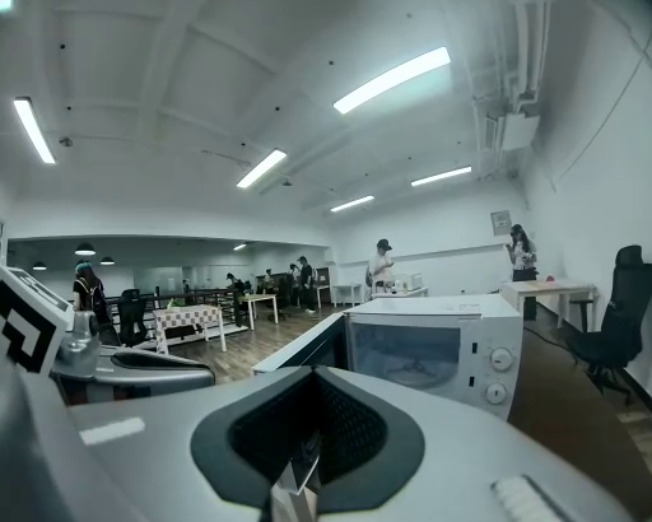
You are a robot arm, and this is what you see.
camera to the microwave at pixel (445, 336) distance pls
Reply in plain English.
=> The depth is 1.4 ft.
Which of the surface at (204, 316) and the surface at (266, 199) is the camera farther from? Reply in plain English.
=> Looks like the surface at (266, 199).
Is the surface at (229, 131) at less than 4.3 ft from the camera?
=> no
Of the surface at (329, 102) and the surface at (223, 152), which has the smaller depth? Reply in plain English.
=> Closer: the surface at (329, 102)
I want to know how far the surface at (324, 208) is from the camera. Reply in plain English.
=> 20.1 ft or so.
